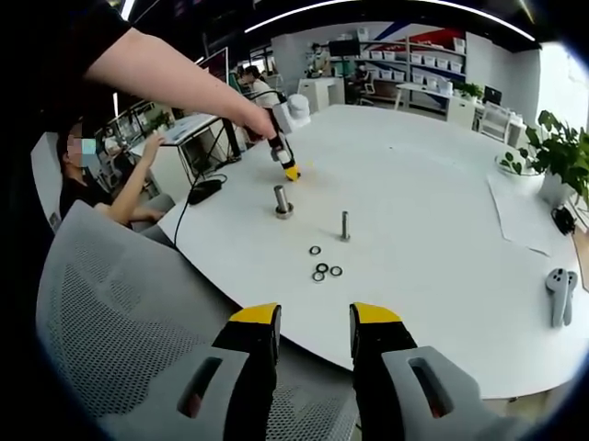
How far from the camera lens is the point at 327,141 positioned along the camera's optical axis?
2.058ft

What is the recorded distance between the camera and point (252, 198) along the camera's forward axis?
0.448 metres

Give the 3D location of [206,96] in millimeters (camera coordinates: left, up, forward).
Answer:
(167, 208, 243)

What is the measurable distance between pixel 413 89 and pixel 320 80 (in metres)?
2.108

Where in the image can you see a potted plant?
[553, 161]

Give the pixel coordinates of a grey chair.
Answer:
(109, 340)

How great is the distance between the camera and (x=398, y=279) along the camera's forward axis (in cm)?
25.5

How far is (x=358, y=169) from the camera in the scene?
47.4 centimetres

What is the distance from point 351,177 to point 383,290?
11.35 inches

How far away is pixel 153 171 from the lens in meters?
1.293

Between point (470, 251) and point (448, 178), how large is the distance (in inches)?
9.42

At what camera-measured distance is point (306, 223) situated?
0.365 m

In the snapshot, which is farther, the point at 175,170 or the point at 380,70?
the point at 380,70

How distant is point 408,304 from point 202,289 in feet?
1.100

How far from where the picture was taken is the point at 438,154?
0.495 metres

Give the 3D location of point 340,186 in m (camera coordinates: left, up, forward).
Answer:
(-0.079, 0.078, 0.433)

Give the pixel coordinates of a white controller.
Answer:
(560, 292)

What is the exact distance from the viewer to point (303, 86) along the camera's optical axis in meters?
3.393

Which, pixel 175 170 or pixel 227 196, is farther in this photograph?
pixel 175 170

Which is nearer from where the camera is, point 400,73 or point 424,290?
point 424,290
